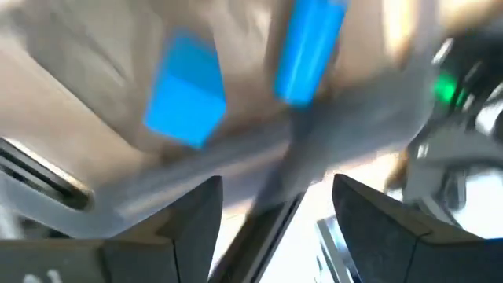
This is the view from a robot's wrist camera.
> To point my fingers straight at the blue bar at (308,51), up or down in my image? Tell me briefly.
Direction: up.
> How far forward is the blue bar at (308,51), measured from the fingertips along where the gripper points? Tell me briefly.
Roughly 7.9 centimeters ahead of the tips.
> The gripper must shift which way to line up with the blue bar at (308,51), left or right? Tell me briefly.
Looks like right.
